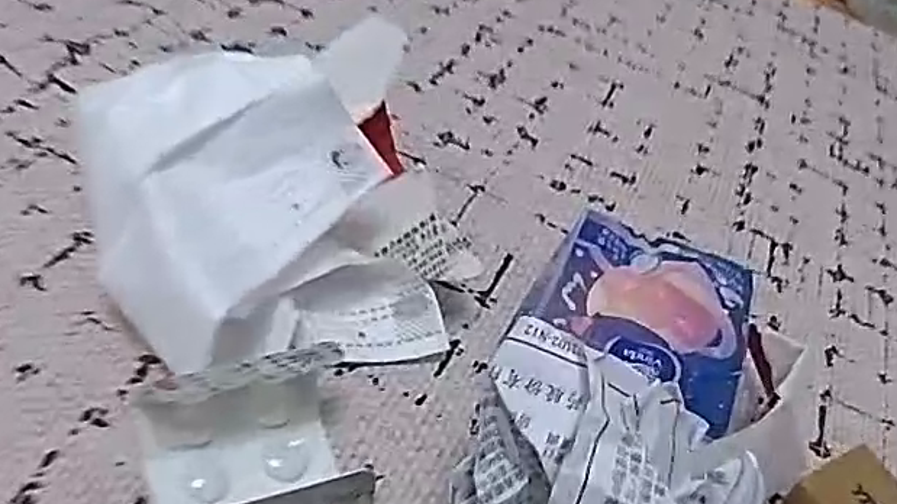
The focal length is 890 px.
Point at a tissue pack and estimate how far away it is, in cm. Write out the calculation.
Pixel: (664, 307)
Edge pixels: (564, 248), (742, 358)
Span in pixels = √((742 - 564)² + (358 - 248)²) = 209 px
Real span ≈ 5.5 cm
Distance = focal length × real span / span in pixels = 890 × 5.5 / 209 = 23.4 cm
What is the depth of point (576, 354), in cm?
14.5
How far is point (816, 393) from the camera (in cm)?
25.0
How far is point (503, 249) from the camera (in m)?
0.26
